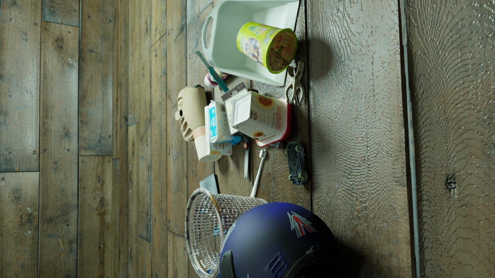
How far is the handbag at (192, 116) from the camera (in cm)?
130.3
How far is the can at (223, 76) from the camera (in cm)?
117.6
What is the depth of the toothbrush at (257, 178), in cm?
100.7
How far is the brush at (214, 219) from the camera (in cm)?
118.3
